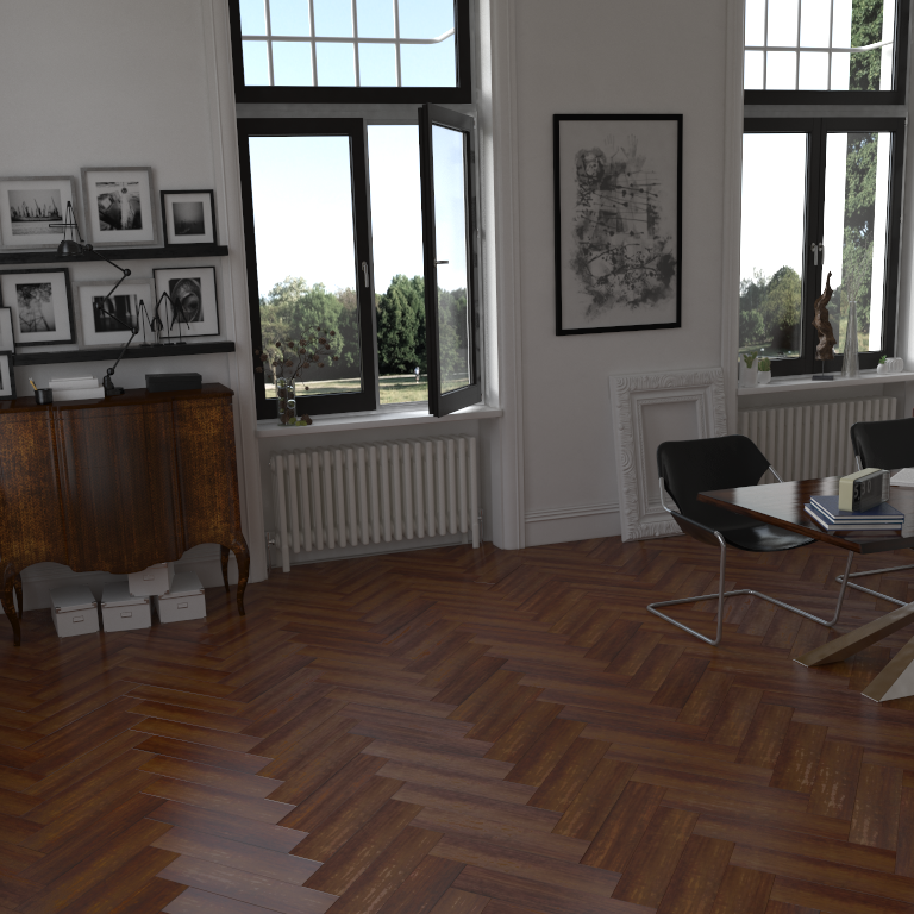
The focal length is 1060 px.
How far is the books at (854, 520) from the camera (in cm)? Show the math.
Endpoints: (807, 513), (903, 513)
Actual size ≈ 37.1 cm
Size in the image = 903 - 807 = 96 px
Distance from the camera = focal length × actual size / size in the image = 1060 × 37.1 / 96 = 409.6 cm
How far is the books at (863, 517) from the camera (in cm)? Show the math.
Endpoints: (804, 507), (904, 520)
Actual size ≈ 38.7 cm
Size in the image = √((904 - 804)² + (520 - 507)²) = 101 px
Distance from the camera = focal length × actual size / size in the image = 1060 × 38.7 / 101 = 406.2 cm
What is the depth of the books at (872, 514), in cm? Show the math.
Endpoints: (809, 507), (899, 511)
Actual size ≈ 34.8 cm
Size in the image = √((899 - 809)² + (511 - 507)²) = 90 px
Distance from the camera = focal length × actual size / size in the image = 1060 × 34.8 / 90 = 409.9 cm
